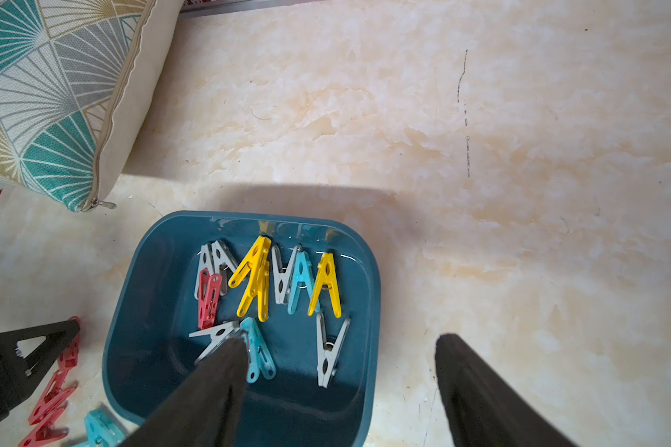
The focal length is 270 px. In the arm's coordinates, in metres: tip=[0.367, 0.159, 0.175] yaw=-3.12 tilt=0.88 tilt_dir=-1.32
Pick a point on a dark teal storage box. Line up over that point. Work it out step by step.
Dark teal storage box: at (133, 342)
Spot straight below the gripper: (375, 342)
Error right in the picture ≈ -0.234 m
Error up in the picture ≈ -0.006 m
Picture right, in the arm's axes = (cos(yaw), sin(yaw)) = (cos(-3.12), sin(-3.12)) = (-1.000, -0.022)
Picture up, in the arm's axes = (-sin(yaw), cos(yaw)) = (0.022, -1.000)
Move = error right · picture right + error up · picture up = -0.234 · (-1.000, -0.022) + (-0.006) · (0.022, -1.000) = (0.234, 0.011) m
Target = tip + move = (0.367, 0.159) + (0.234, 0.011) = (0.601, 0.170) m
Length of the move = √(0.234² + 0.011²) = 0.234 m
Lined up already (within 0.02 m)? 0.234 ≥ 0.02, so no
